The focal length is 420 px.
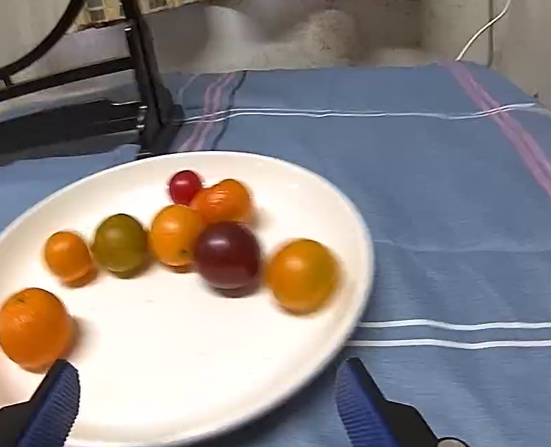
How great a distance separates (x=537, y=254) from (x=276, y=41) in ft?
3.04

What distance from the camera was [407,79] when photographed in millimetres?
542

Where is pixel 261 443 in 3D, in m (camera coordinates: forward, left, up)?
(0.171, 0.004, -0.098)

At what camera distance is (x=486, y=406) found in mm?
173

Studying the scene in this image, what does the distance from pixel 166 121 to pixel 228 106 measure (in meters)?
0.09

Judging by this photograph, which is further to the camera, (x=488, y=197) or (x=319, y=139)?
(x=319, y=139)

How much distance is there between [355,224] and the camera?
24.5 centimetres

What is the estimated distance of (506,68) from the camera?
0.96 metres

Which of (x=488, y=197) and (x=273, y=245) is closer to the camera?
(x=273, y=245)

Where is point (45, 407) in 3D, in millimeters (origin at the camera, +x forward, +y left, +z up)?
(77, 50, -41)

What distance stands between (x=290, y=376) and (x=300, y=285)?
54 mm

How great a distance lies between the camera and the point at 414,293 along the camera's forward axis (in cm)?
23.9

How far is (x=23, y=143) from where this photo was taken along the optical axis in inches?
17.10

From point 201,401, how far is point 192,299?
0.07 m

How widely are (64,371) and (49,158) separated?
439 mm

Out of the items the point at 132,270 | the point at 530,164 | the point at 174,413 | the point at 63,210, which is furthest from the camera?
the point at 530,164

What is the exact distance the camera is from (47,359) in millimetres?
193

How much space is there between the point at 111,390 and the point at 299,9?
1.01 meters

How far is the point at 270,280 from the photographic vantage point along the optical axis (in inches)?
8.96

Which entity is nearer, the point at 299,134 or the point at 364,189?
the point at 364,189

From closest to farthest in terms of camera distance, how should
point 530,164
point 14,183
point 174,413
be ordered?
point 174,413
point 530,164
point 14,183

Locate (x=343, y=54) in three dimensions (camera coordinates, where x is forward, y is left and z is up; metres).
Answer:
(1.026, -0.186, 0.434)

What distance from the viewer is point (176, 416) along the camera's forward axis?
0.583ft
